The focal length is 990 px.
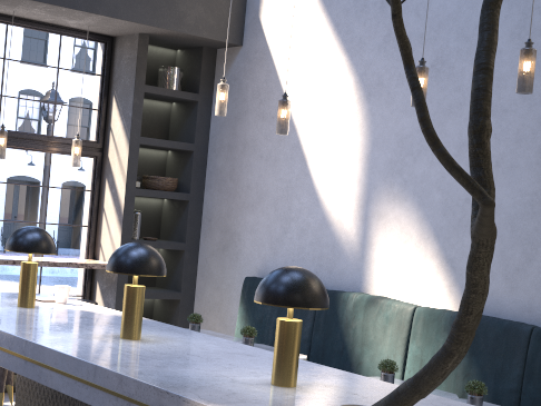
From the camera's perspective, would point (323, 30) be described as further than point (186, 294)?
No

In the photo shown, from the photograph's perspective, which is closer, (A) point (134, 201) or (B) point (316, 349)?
(B) point (316, 349)

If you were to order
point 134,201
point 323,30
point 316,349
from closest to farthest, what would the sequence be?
point 316,349, point 323,30, point 134,201

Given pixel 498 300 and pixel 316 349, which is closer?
pixel 498 300

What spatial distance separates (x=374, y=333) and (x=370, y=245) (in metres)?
0.67

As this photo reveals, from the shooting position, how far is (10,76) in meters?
7.71

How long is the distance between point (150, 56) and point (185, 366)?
17.4ft

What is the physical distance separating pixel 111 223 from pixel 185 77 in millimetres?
1463

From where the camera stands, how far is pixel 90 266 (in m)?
7.80

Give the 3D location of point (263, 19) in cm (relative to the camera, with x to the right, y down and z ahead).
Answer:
(-6, -149, 807)

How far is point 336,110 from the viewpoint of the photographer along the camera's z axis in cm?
734

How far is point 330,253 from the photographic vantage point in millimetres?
7275

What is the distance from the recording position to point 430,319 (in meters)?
6.31

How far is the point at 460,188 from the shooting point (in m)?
6.42

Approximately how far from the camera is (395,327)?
6.50 m

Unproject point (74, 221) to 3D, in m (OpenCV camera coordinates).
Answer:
(-1.64, 0.16, 8.15)

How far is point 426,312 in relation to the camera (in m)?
6.35

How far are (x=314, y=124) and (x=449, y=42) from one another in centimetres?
132

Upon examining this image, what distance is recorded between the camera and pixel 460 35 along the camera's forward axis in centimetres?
652

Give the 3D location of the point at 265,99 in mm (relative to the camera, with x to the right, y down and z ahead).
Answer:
(-44, -829, 7973)

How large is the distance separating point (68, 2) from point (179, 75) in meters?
1.47

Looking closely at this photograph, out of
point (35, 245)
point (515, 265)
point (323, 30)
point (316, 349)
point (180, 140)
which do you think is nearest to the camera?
point (35, 245)

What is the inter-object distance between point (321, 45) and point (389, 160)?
1170 millimetres
